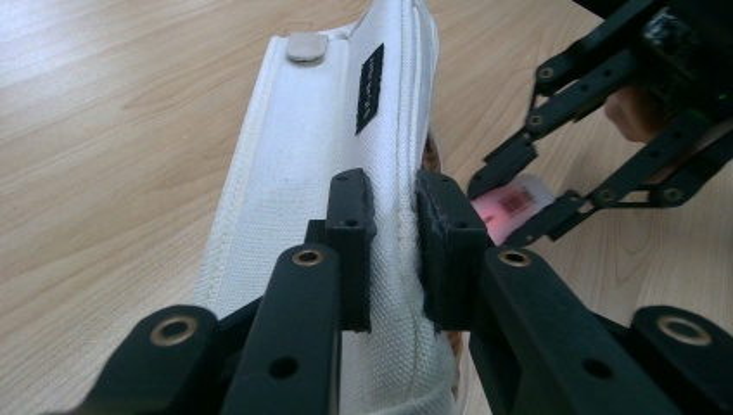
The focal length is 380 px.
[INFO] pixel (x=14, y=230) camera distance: 16.1 cm
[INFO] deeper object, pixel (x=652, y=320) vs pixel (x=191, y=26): pixel (x=191, y=26)
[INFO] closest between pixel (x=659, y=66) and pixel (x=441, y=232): pixel (x=441, y=232)
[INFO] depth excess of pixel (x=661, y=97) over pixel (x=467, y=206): 7.8 cm
